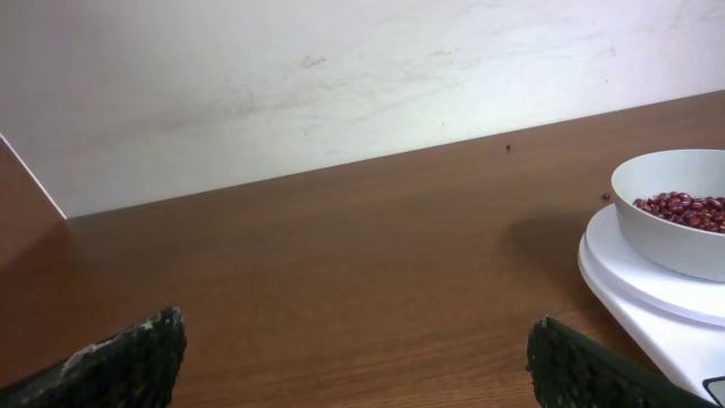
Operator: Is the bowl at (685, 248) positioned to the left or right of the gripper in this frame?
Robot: right
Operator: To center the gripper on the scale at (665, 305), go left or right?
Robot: right
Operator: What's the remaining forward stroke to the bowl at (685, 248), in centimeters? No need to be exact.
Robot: 13
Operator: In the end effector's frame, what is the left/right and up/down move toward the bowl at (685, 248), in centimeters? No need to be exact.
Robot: right by 21, down by 5
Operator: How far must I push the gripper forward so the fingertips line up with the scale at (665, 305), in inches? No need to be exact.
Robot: 5
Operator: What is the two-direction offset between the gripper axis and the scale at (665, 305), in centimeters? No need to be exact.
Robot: right by 20, down by 9
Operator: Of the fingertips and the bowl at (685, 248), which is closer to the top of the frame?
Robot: the bowl at (685, 248)
